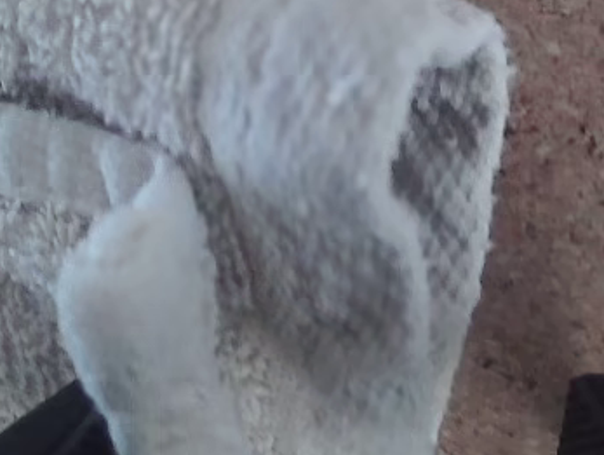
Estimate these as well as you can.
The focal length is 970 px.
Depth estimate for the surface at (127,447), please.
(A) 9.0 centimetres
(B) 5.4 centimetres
A
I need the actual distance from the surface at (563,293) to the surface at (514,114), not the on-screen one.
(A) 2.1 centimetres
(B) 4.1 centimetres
A
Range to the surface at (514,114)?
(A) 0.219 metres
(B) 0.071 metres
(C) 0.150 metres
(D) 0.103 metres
D
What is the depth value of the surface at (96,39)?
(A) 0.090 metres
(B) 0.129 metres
A
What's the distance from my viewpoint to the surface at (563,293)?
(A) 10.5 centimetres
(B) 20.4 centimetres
A
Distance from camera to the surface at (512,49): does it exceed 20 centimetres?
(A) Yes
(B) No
B
